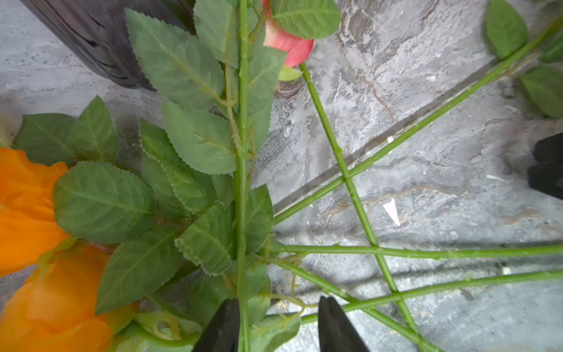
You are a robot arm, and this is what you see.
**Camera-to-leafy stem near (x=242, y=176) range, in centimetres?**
roughly 13.4 centimeters

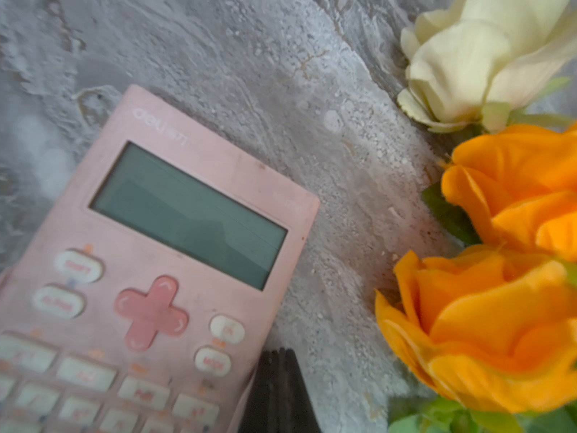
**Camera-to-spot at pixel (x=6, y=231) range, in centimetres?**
roughly 7.3 centimeters

